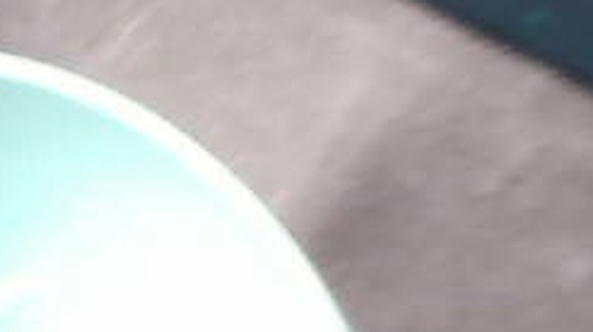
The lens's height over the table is 246 millimeters.
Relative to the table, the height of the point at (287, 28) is 0 millimeters.
